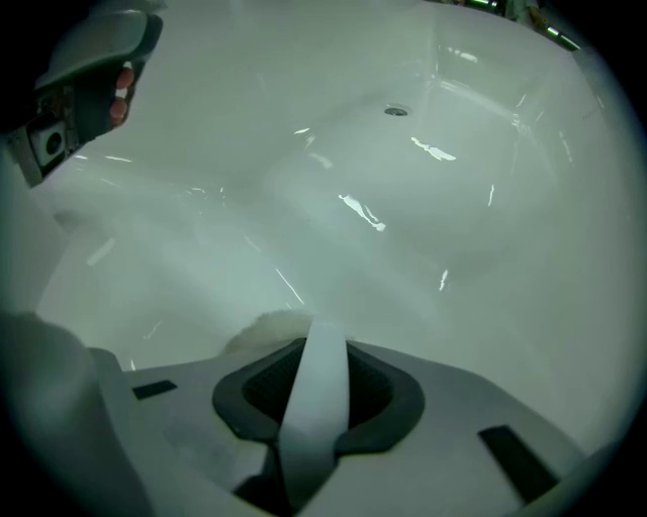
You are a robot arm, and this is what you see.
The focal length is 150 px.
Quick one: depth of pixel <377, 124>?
Around 26.1 cm.

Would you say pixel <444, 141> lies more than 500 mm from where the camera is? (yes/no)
No

